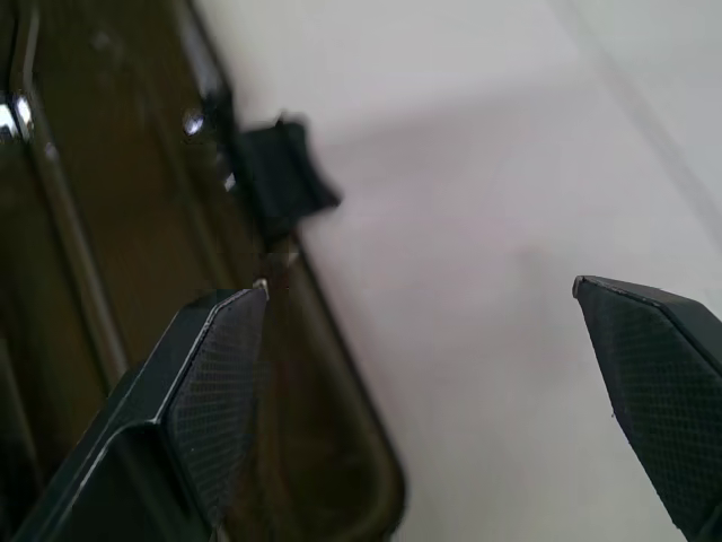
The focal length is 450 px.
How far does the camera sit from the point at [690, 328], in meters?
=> 0.067 meters.
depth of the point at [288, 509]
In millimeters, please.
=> 107 millimeters.
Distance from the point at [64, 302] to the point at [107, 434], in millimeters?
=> 77 millimeters.
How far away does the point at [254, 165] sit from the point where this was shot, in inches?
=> 5.3 inches.
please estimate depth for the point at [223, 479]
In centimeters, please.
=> 7.2 centimeters.
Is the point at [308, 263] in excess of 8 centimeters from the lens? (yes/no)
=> Yes.
